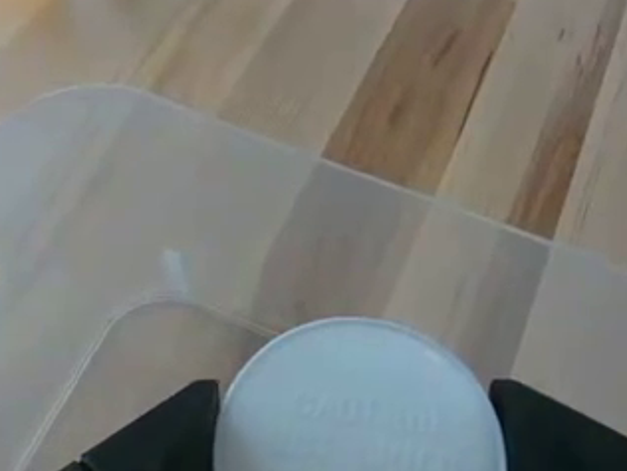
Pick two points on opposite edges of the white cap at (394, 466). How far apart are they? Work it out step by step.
Actual size ≈ 4.3 cm
Opposite edges: (215, 466), (504, 466)
Apparent size = 504 - 215 = 289 px
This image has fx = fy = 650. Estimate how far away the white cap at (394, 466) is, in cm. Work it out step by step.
Depth = focal length × actual size / apparent size = 650 × 4.3 / 289 = 9.7 cm
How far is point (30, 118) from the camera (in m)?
0.244
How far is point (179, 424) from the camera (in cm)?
8.6
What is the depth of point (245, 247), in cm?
22.5
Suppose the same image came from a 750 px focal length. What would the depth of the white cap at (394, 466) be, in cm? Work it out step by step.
Depth = focal length × actual size / apparent size = 750 × 4.3 / 289 = 11.2 cm
